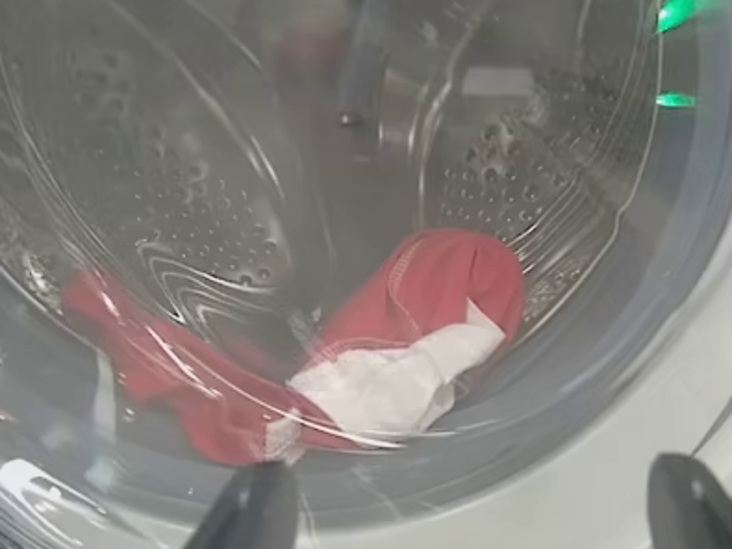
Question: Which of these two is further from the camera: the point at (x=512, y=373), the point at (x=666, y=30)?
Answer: the point at (x=512, y=373)

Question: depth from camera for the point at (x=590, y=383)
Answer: ~0.331 meters

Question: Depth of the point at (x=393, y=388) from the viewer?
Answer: ~0.373 meters

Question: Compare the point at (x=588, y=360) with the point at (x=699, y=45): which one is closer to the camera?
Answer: the point at (x=699, y=45)

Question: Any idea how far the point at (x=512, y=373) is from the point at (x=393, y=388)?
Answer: ~0.050 meters

